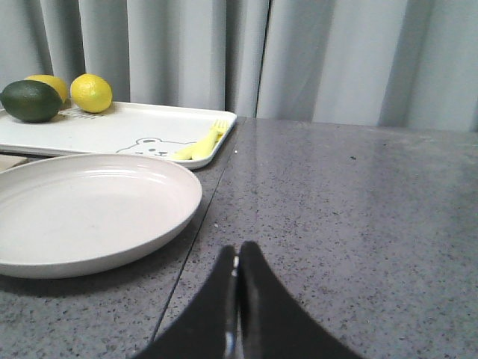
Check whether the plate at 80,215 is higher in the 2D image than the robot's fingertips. Yes.
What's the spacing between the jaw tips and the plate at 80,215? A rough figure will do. Roughly 256 millimetres.
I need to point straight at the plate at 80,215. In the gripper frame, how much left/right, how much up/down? 144 millimetres left / 82 millimetres down.
